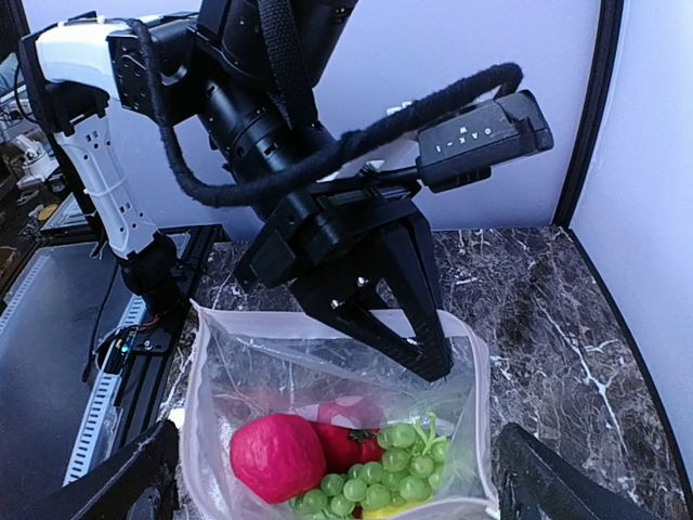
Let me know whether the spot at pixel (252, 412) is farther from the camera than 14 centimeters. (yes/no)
Yes.
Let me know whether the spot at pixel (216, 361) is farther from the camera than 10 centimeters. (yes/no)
Yes.
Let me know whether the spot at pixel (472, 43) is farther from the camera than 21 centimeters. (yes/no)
Yes.
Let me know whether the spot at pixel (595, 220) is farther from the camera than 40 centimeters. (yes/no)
Yes.
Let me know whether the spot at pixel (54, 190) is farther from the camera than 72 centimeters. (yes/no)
Yes.
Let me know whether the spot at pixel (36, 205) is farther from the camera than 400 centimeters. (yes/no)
No.
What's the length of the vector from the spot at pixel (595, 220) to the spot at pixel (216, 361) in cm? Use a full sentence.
The spot at pixel (595, 220) and the spot at pixel (216, 361) are 69.0 centimeters apart.
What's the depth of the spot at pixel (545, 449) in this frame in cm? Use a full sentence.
The spot at pixel (545, 449) is at a depth of 7.3 centimeters.
